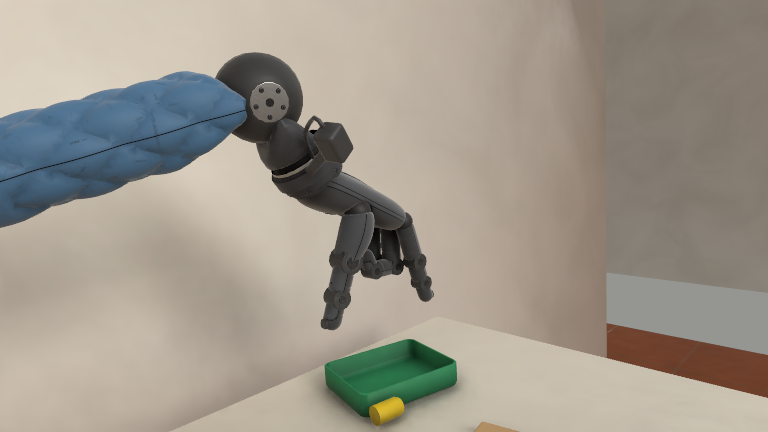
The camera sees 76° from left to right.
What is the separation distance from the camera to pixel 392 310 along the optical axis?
958 mm

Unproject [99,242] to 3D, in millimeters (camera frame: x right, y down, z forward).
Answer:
(-343, 32, 592)

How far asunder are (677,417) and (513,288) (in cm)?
79.6

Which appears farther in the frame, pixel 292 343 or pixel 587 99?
pixel 587 99

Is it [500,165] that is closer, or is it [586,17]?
[500,165]

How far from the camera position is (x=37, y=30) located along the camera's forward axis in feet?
1.770

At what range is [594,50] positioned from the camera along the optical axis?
5.094 ft

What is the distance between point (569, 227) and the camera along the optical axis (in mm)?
1488

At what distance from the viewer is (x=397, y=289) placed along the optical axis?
965mm

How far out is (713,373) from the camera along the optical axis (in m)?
2.135

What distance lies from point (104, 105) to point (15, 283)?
12.89 inches

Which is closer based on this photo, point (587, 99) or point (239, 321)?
point (239, 321)

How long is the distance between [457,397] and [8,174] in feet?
1.497

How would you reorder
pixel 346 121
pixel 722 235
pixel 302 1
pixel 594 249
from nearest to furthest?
pixel 302 1 → pixel 346 121 → pixel 594 249 → pixel 722 235

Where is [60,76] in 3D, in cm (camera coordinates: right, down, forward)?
(-36.6, -15.8, 55.6)

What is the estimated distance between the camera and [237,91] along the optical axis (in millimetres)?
367

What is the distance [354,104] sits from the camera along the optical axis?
0.865 meters

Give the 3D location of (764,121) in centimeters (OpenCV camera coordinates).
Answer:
(235.7, -58.5, 304.4)

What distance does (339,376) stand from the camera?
552mm

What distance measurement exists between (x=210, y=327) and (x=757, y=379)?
7.639 feet

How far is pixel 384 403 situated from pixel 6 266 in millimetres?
431

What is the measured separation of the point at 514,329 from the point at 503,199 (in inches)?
13.70

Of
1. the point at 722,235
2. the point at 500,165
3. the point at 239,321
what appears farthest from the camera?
the point at 722,235
